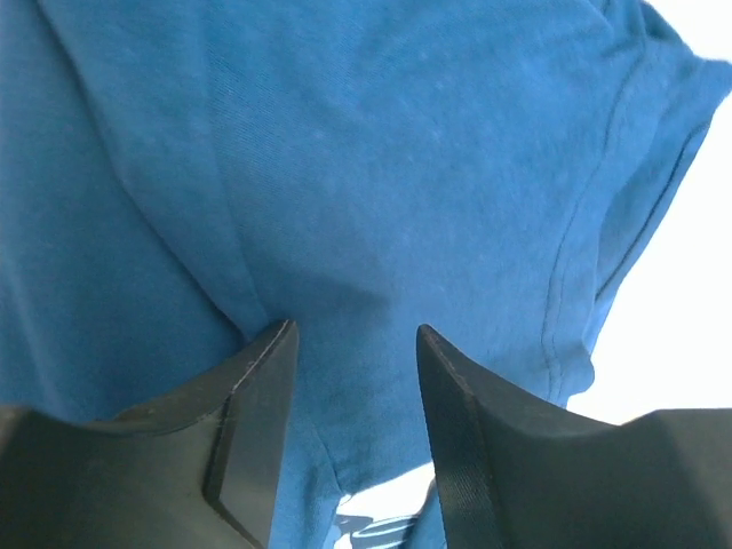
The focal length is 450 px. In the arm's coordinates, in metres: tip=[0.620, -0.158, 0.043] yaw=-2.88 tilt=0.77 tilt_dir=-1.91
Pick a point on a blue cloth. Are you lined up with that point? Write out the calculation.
Blue cloth: at (367, 170)
Where the gripper would land if lowered vertically: (334, 320)
Gap right in the picture ≈ 0.011 m
Gap up in the picture ≈ 0.052 m
Picture right, in the arm's axes = (cos(yaw), sin(yaw)) = (cos(-2.88), sin(-2.88)) = (-0.966, -0.259)
Picture up, in the arm's axes = (-sin(yaw), cos(yaw)) = (0.259, -0.966)
Move = gap right × picture right + gap up × picture up = 0.011 × (-0.966, -0.259) + 0.052 × (0.259, -0.966) = (0.003, -0.053) m
Target = tip + move = (0.620, -0.158) + (0.003, -0.053) = (0.623, -0.211) m
Length of the move = √(0.003² + (-0.053)²) = 0.053 m
Lined up (within 0.02 m)? 0.053 ≥ 0.02, so no
